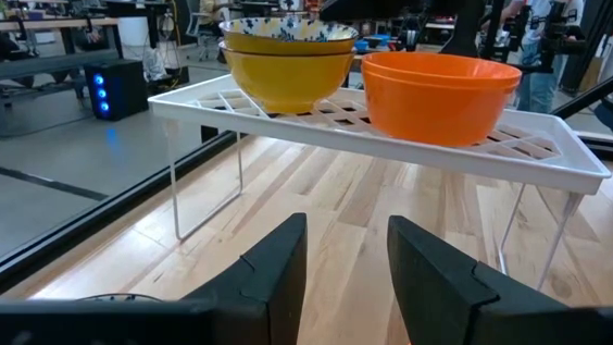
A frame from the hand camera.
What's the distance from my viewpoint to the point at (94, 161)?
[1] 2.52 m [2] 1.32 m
[1]
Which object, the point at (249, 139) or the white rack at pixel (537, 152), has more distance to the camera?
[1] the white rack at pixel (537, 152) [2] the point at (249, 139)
[2]
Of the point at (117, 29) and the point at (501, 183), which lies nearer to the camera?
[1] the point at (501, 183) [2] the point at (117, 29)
[1]
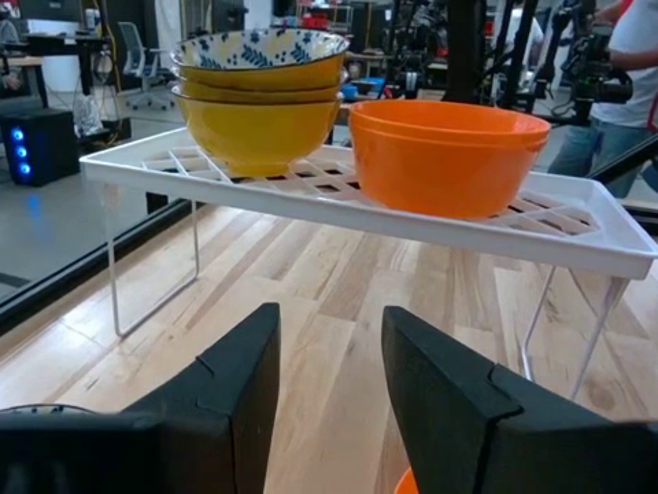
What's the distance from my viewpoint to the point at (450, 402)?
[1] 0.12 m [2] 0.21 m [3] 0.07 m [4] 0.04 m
[3]
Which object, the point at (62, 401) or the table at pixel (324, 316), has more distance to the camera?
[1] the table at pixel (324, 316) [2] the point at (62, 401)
[1]
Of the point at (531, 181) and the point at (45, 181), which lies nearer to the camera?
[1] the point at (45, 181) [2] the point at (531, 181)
[2]
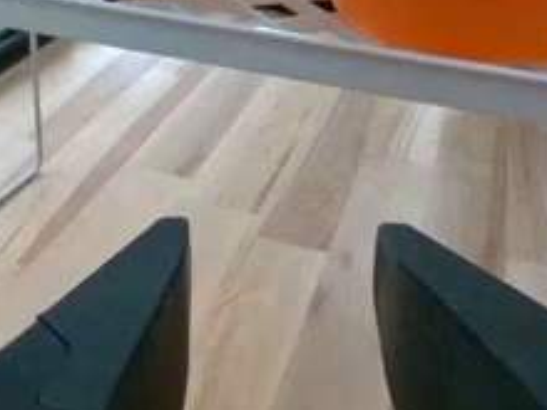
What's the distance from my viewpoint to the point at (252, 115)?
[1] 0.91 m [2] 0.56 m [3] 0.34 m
[2]
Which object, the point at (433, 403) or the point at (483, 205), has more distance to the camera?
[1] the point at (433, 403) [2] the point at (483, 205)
[2]
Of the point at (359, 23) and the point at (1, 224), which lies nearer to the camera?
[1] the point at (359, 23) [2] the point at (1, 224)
[1]
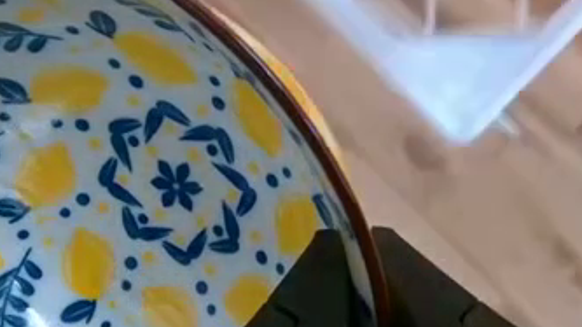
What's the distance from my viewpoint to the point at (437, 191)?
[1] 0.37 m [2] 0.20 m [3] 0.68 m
[1]
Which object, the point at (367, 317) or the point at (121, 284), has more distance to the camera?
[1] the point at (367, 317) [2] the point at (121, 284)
[2]
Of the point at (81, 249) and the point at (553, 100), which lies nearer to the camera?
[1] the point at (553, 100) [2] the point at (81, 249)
[2]
